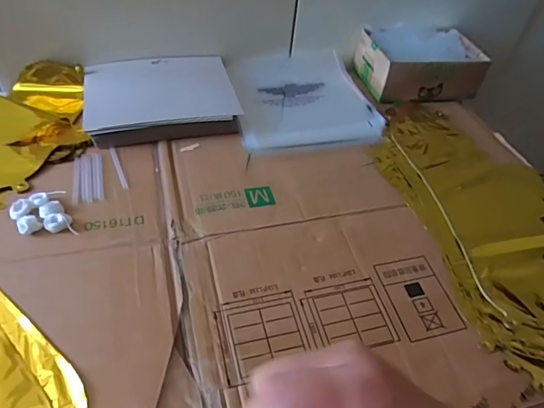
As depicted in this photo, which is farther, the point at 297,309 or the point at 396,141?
the point at 396,141

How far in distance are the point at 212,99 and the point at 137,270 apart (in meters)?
0.296

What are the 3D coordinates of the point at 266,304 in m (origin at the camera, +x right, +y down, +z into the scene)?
(-0.006, 0.102, 0.424)

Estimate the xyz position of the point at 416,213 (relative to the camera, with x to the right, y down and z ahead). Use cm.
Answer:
(18.1, 1.2, 52.6)

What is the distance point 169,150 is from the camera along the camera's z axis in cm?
57.3

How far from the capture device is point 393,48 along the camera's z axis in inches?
26.12

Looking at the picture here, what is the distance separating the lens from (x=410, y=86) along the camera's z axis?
0.684 meters

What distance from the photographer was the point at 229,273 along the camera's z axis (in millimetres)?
442

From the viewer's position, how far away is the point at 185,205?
1.652 feet

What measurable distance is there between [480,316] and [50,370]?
41.8 centimetres

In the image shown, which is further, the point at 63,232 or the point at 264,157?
the point at 264,157

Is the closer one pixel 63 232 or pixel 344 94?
pixel 63 232

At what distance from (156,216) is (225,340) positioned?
0.174m

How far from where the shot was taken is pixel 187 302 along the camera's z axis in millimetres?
418

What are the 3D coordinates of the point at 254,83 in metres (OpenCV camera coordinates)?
(-0.028, -0.201, 0.695)

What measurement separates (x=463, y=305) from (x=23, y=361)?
0.428m

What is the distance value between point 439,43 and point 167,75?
451 mm

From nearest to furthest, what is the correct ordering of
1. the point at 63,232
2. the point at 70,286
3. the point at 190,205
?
the point at 70,286 < the point at 63,232 < the point at 190,205

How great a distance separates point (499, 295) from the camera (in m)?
0.456

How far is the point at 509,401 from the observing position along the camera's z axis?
0.383m

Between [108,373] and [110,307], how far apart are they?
0.065m

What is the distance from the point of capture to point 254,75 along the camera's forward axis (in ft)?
2.318

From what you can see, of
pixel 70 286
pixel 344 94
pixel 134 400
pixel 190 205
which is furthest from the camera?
pixel 344 94
